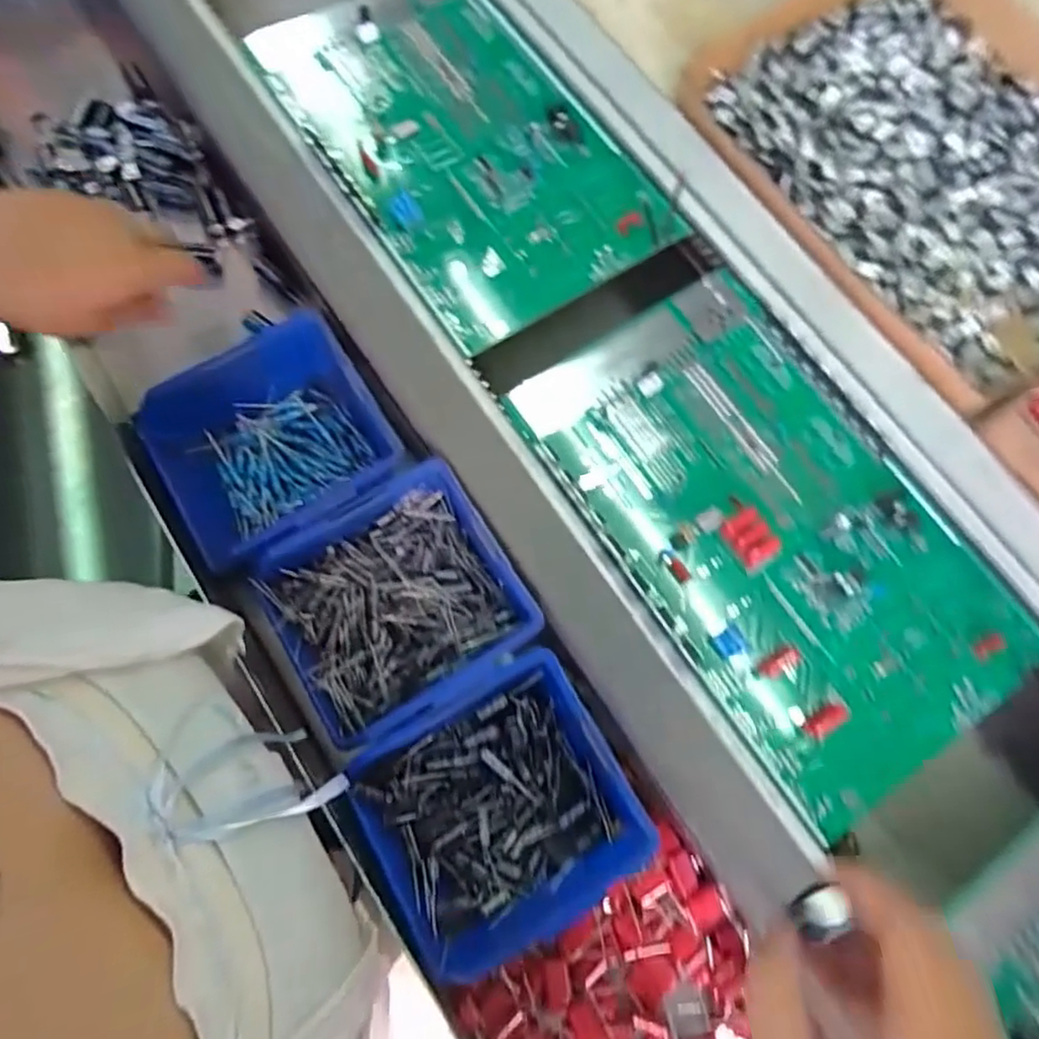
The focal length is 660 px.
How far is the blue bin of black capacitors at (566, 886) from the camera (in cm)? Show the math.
Endpoints: (386, 884), (611, 753)
Physical size ≈ 14.0 cm
Size in pixels = √((611 - 386)² + (884 - 753)²) = 260 px
Depth = focal length × physical size / size in pixels = 660 × 14.0 / 260 = 35.5 cm
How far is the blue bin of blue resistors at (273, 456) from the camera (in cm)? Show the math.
Endpoints: (170, 495), (369, 389)
Physical size ≈ 14.3 cm
Size in pixels = √((369 - 170)² + (495 - 389)²) = 225 px
Depth = focal length × physical size / size in pixels = 660 × 14.3 / 225 = 41.9 cm
